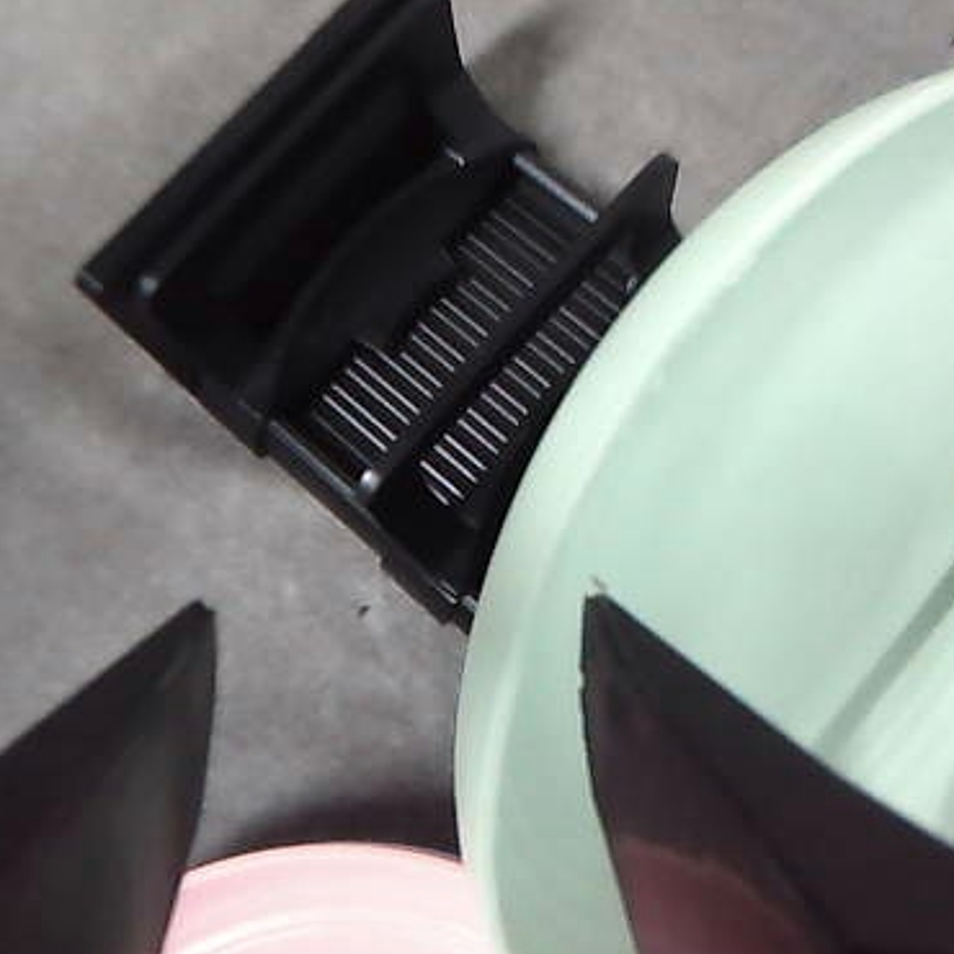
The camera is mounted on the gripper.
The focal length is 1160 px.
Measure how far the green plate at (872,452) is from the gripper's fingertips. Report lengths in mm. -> 146 mm
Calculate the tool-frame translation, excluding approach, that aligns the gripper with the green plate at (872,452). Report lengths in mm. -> Right 95 mm / down 29 mm
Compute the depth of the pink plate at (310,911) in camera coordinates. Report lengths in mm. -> 270 mm
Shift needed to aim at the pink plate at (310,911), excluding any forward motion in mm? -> Left 19 mm / down 144 mm
